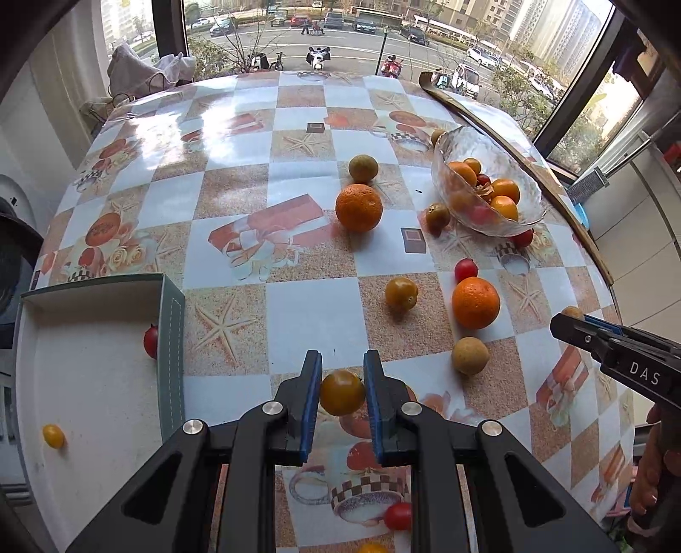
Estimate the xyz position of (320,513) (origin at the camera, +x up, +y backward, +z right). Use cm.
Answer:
(-14.2, -12.2, -1.5)

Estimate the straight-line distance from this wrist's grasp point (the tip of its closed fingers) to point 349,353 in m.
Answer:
0.04

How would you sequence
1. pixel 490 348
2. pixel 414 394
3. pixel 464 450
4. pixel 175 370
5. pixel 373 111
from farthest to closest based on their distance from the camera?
pixel 373 111, pixel 490 348, pixel 414 394, pixel 175 370, pixel 464 450

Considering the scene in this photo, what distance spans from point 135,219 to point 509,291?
0.36 m

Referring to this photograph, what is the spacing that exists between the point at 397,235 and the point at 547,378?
193 millimetres

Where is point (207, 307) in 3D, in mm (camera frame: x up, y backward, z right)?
(-11, -166, -94)

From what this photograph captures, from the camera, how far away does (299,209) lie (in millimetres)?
207

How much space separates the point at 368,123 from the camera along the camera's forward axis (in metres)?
0.27

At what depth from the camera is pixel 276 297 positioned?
0.577 ft

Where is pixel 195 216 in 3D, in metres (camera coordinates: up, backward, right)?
(0.064, -0.192, -0.126)

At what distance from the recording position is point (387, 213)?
21.8 centimetres

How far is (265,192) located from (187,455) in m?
0.21

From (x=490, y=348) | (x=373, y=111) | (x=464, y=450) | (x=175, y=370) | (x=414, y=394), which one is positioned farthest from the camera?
(x=373, y=111)

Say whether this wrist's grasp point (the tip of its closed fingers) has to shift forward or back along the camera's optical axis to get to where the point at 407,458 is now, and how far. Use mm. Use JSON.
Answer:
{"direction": "back", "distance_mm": 65}

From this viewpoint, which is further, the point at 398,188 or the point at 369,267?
the point at 398,188

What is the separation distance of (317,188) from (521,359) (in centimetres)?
23.2

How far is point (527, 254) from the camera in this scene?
0.749 ft

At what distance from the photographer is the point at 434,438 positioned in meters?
0.06

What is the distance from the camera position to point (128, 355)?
0.454 ft

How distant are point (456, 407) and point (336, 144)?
10.56 inches

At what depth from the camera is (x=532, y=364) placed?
0.591 ft

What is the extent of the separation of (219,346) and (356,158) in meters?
0.19

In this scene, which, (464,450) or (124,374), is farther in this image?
(124,374)

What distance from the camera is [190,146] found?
0.23 metres

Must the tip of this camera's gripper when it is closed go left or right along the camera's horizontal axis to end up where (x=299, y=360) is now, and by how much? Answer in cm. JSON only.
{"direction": "left", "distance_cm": 2.8}

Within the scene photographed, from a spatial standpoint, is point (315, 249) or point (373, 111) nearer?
point (315, 249)

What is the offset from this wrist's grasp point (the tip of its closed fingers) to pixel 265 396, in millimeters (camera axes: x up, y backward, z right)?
(-31, -19, -48)
